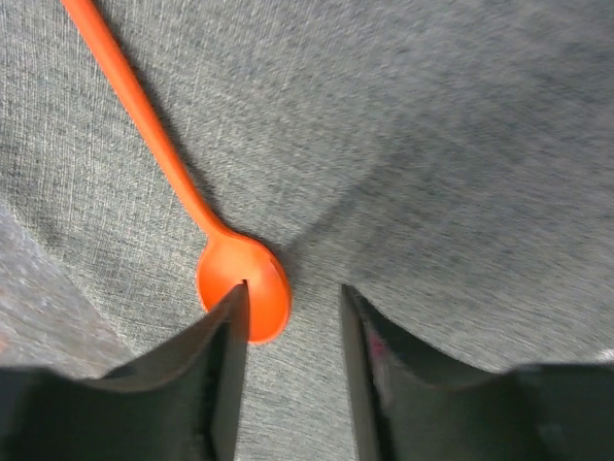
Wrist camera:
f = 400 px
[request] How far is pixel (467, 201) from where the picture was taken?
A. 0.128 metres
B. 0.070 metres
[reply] A
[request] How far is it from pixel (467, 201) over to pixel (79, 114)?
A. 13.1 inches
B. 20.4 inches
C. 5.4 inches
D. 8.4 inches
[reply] C
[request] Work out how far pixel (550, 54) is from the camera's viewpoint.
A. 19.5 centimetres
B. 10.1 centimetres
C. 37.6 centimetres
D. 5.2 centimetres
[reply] B
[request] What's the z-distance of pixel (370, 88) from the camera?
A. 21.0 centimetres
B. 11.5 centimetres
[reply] B
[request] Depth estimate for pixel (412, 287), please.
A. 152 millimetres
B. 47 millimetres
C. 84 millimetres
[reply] A
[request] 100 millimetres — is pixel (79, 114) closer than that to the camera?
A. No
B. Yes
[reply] A
